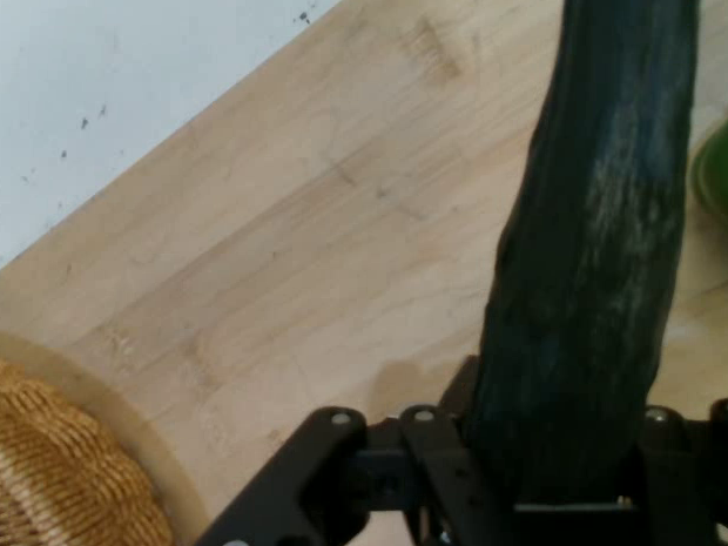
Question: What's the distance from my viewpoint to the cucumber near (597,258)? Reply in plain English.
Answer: Looking through the camera, the cucumber near (597,258) is about 10.9 centimeters away.

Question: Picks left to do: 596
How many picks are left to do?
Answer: There are 596 picks left to do.

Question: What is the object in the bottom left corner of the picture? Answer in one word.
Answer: Basket

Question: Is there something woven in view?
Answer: Yes, there is a woven item in view.

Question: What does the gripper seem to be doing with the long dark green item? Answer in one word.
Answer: Holding

